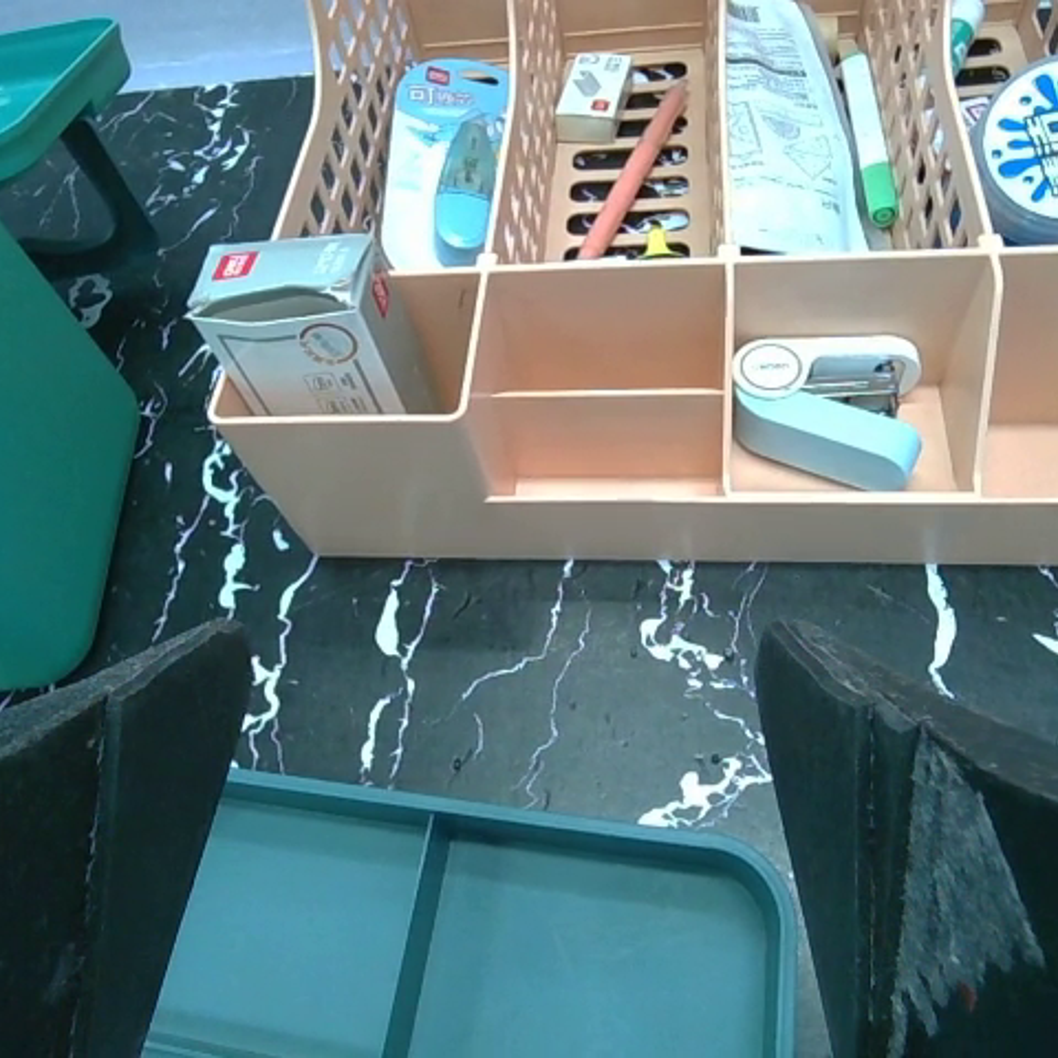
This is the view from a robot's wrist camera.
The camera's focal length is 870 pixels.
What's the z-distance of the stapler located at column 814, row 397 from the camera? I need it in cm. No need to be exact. 29
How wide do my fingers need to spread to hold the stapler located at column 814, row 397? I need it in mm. 57
